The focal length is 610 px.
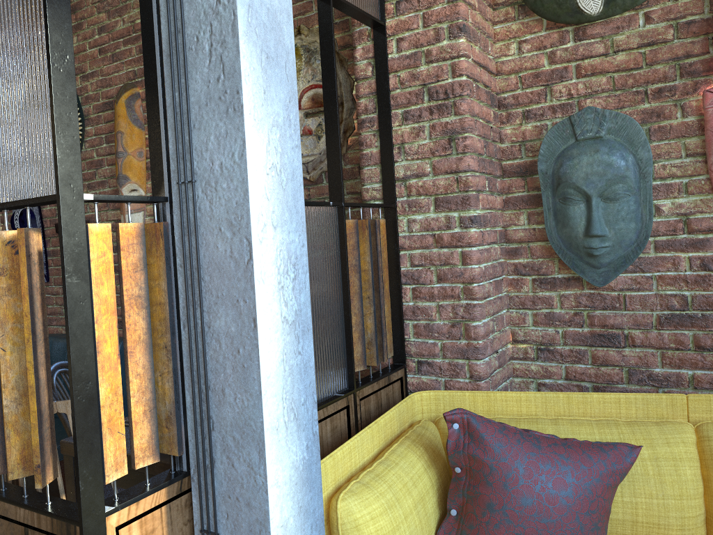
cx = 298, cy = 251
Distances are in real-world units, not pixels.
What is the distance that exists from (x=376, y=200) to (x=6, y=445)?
59.8 inches

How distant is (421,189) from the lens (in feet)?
7.26

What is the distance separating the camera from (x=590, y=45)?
2208 millimetres

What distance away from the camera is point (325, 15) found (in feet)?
6.37

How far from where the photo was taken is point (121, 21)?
11.8 feet

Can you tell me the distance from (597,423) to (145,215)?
255 cm

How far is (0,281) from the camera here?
1.22m

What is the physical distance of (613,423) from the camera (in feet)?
6.20

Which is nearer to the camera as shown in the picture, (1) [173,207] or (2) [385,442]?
(1) [173,207]

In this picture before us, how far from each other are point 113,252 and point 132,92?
0.95m

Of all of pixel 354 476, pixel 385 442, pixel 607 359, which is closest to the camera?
pixel 354 476

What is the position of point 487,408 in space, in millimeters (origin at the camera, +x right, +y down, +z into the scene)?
(644, 532, 2081)

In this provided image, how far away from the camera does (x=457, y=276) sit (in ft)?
7.07

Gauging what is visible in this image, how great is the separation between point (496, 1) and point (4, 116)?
192cm

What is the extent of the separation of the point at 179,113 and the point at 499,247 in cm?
149

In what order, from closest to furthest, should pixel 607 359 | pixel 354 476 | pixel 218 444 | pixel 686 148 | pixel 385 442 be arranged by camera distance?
1. pixel 218 444
2. pixel 354 476
3. pixel 385 442
4. pixel 686 148
5. pixel 607 359

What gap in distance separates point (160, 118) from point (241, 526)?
0.86m

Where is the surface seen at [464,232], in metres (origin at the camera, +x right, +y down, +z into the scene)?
(0.58, -0.07, 2.13)

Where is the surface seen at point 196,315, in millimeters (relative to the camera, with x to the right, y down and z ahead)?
(-212, 133, 1285)

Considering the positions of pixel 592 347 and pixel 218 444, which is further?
pixel 592 347

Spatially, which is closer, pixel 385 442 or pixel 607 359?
pixel 385 442

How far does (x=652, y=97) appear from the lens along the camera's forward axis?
2.11 m

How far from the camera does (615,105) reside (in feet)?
7.13
